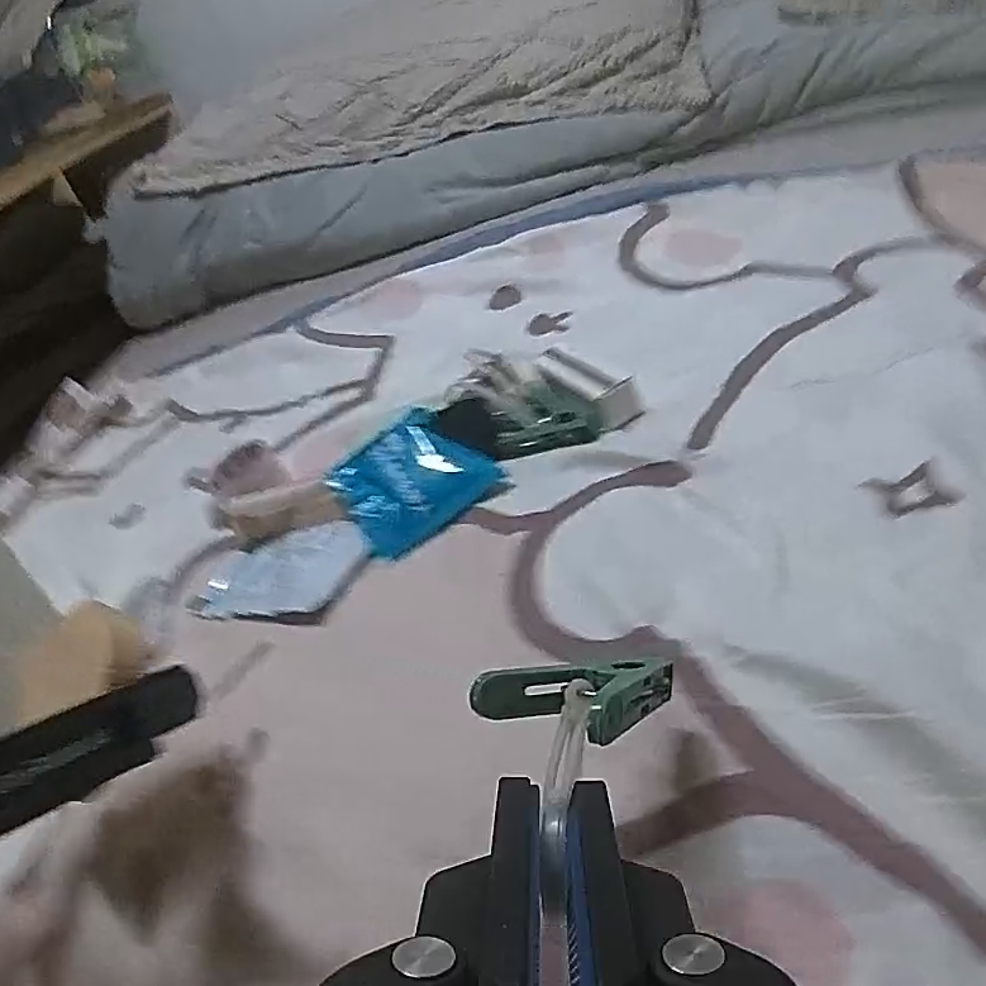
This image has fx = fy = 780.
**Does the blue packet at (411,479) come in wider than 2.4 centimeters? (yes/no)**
yes

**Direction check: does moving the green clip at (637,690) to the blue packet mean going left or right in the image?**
left

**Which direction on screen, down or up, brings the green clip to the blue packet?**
up

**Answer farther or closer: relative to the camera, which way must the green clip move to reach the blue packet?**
farther

